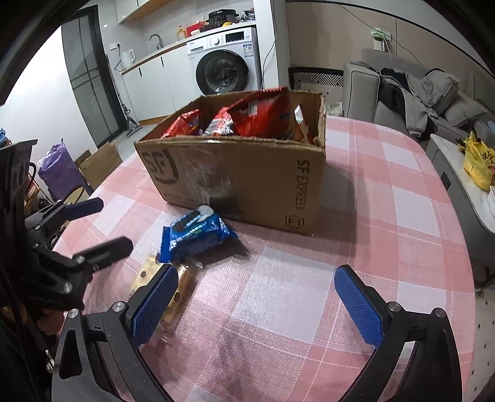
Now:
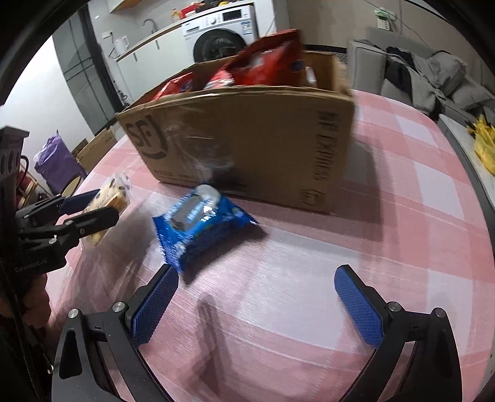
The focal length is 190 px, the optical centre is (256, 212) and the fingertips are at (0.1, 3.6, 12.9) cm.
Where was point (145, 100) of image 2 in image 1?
[159, 132]
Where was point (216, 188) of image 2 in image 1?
[216, 211]
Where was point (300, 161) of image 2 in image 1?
[284, 194]
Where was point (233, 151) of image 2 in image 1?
[232, 183]
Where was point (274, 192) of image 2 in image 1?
[264, 217]
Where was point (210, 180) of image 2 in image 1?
[212, 204]
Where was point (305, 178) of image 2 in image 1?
[288, 207]
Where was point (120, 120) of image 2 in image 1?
[137, 147]
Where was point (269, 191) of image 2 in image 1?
[260, 216]
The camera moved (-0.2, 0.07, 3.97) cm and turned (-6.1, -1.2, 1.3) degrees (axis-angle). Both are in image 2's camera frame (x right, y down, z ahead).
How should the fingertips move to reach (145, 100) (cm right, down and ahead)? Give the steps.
Same point in image 1: (159, 132)
Lens distortion: too large to triangulate
Estimated depth ≈ 17.1 cm
Right of the camera ≈ -13.4 cm
Down from the camera ≈ -13.6 cm
Offset = (right, down, depth) - fingertips = (-13.4, -13.6, 17.1) - (0.1, 3.6, 12.9) = (-13.5, -17.2, 4.2) cm
Between the fingers? no
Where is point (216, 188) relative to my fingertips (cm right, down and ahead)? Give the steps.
Same point in image 1: (216, 211)
Lens distortion: small
Corrected for the turn = (216, 211) rotated by (6.1, 1.2, -1.3) degrees = (220, 192)
Parallax in x = 220 - 216 = 4 px, too small to triangulate
Estimated depth ≈ 18.8 cm
Right of the camera = (x - centre x) · depth / focal length = (216 - 256) · 18.8 / 190 = -4.0 cm
Down from the camera = (y - centre y) · depth / focal length = (188 - 212) · 18.8 / 190 = -2.4 cm
Offset = (right, down, depth) - fingertips = (-4.0, -2.4, 18.8) - (0.1, 3.6, 12.9) = (-4.1, -6.0, 5.9) cm
Between the fingers? no
